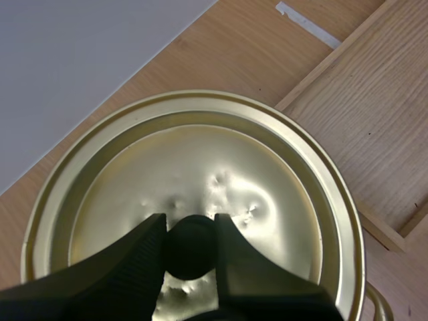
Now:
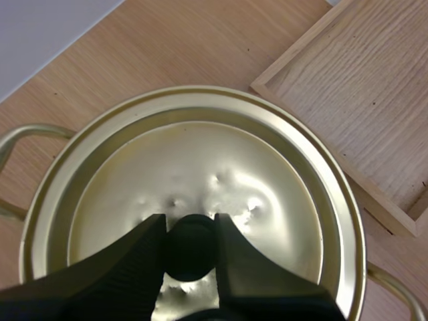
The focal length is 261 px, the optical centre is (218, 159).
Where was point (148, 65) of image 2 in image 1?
hidden
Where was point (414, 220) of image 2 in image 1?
[404, 237]
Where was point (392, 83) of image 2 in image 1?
[387, 116]
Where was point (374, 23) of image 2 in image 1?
[369, 63]
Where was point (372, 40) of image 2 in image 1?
[367, 78]
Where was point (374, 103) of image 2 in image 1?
[369, 134]
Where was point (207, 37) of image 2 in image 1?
[225, 80]
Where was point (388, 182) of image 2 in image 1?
[382, 203]
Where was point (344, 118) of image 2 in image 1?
[342, 146]
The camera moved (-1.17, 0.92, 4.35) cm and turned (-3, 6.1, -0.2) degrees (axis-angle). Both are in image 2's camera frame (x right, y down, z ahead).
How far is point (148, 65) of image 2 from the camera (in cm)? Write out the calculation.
Match in image 1: hidden, so can't triangulate
Estimated depth ≈ 22.6 cm
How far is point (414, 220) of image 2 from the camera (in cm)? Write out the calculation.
Match in image 1: (404, 237)
Lens distortion: small
Corrected for the turn = (404, 237) rotated by (3, -6.1, 0.2) degrees = (363, 218)
Disparity in x = 363 - 414 = -51 px
Pixels from centre = 363 - 218 = 145 px
Depth = (focal length × move right - pixels from centre × move ahead) / disparity = (261 × (-1.17) - 145 × 4.35) / (-51) = (-305.37 - 630.75) / (-51) = -936.12 / (-51) = 18.4 cm
